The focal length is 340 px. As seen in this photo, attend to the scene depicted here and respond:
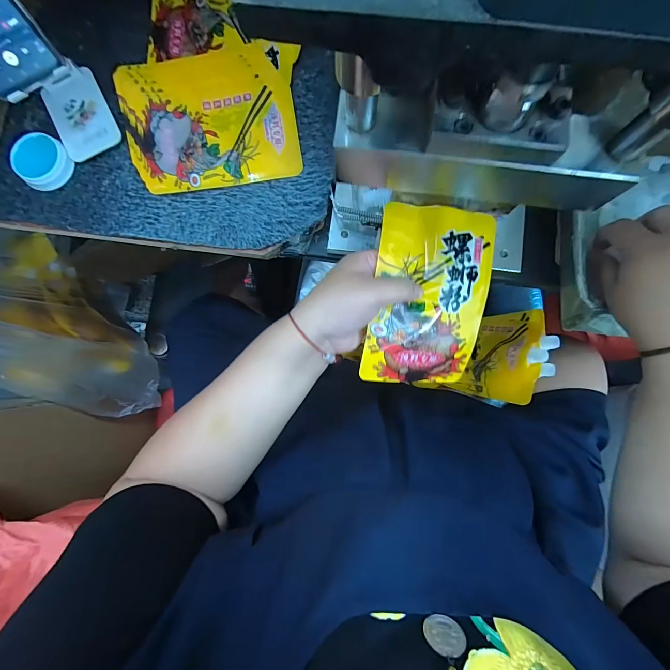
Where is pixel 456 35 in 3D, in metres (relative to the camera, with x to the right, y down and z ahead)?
(0.042, -0.103, 0.116)

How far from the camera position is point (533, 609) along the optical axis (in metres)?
0.208

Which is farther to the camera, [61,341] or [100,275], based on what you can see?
[100,275]

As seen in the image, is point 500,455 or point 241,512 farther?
point 500,455

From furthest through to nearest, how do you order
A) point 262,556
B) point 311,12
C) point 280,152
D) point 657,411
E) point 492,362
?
point 492,362
point 280,152
point 657,411
point 262,556
point 311,12

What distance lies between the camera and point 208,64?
0.399m

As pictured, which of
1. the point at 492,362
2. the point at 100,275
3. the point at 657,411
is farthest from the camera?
the point at 100,275

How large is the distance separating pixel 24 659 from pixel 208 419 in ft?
0.577

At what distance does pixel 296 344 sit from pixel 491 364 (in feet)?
1.214

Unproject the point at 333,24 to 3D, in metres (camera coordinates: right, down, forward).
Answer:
(0.000, -0.109, 0.118)

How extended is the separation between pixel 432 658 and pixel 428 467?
155mm

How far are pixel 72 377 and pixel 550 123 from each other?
790 millimetres

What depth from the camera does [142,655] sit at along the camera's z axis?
0.170m

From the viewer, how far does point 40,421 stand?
1.863ft

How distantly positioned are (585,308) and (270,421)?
0.327 metres

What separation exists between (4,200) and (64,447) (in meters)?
0.422

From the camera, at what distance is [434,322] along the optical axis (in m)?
0.331

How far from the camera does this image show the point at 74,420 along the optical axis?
62.0 centimetres

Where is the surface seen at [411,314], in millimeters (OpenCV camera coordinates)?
(74, -20, 328)

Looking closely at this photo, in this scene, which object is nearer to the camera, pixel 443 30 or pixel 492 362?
pixel 443 30

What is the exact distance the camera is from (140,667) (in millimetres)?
165

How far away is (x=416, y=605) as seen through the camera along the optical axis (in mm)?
218

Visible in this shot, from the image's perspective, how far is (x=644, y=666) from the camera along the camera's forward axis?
19.7 centimetres
